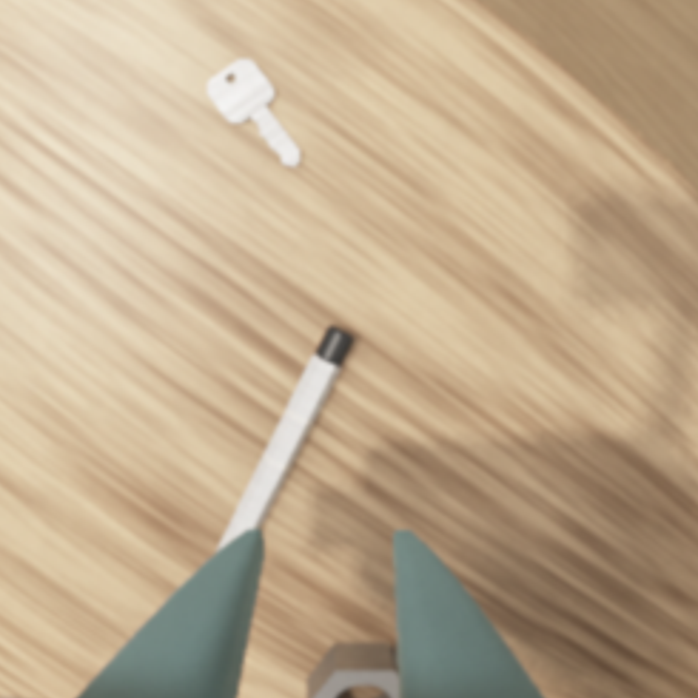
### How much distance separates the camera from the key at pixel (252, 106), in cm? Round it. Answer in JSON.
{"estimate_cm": 23}

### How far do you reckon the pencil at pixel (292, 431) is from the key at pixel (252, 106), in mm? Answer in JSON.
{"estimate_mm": 114}

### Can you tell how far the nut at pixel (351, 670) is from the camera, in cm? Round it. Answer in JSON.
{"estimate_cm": 25}

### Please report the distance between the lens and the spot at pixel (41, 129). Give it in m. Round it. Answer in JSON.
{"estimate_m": 0.23}

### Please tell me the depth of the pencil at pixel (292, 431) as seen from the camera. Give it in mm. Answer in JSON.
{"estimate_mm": 241}

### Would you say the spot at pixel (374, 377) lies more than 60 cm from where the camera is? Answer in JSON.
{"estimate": false}

